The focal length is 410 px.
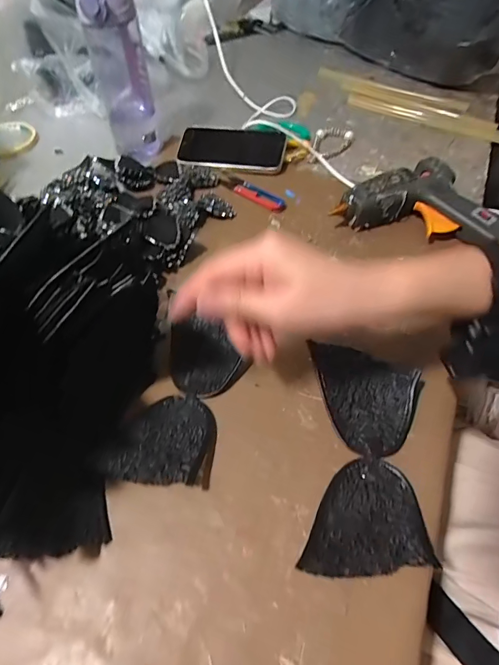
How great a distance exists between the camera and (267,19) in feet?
3.089

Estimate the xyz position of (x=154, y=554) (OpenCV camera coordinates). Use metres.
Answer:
(-0.075, 0.176, 0.304)

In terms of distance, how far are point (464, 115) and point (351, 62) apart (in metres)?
0.275

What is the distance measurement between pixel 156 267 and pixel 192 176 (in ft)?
0.599

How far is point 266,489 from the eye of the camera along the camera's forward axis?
33.2 cm

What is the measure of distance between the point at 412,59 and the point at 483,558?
2.596 feet

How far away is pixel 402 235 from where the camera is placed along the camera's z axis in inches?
20.83

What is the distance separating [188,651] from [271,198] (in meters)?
0.505

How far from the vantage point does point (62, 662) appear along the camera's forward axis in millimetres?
263

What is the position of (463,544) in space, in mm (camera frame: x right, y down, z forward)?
(208, 209, 384)

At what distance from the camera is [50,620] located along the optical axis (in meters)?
0.278

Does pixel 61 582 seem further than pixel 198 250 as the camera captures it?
No

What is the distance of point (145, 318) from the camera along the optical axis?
41.0 centimetres

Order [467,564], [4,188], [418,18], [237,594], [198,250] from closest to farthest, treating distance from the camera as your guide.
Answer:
1. [237,594]
2. [467,564]
3. [198,250]
4. [4,188]
5. [418,18]

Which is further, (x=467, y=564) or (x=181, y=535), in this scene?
(x=467, y=564)

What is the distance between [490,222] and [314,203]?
0.212 metres

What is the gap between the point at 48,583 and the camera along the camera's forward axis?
11.48 inches

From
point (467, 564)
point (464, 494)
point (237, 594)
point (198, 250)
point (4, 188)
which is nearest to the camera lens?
point (237, 594)

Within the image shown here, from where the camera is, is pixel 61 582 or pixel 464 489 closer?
pixel 61 582

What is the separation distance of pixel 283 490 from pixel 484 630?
22.1 cm

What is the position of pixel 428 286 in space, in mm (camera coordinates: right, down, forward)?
(126, -31, 292)

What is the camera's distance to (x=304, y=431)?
36.4 cm

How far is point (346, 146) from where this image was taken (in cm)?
64.1
